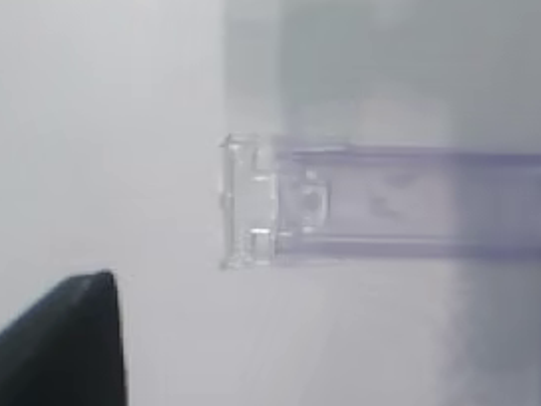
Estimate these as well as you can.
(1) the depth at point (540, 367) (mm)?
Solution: Roughly 307 millimeters.
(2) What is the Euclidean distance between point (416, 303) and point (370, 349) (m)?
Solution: The distance is about 0.020 meters.
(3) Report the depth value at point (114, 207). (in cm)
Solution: The camera is 29.2 centimeters from point (114, 207).
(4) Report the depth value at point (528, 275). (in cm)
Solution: Approximately 29.7 centimeters.
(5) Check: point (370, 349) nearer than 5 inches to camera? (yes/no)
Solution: No.
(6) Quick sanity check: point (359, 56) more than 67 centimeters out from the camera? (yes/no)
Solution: No.
